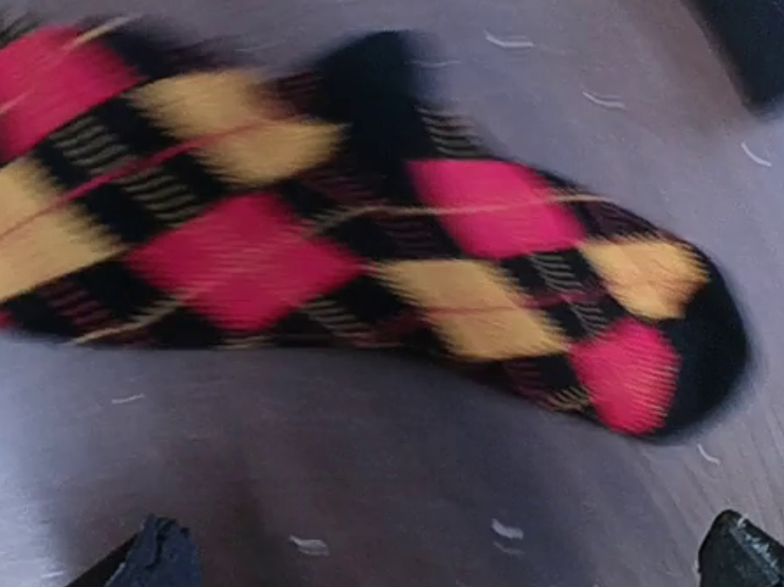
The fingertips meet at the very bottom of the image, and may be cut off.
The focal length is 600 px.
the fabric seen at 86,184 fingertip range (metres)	0.114
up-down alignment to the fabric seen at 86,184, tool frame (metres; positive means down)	-0.049
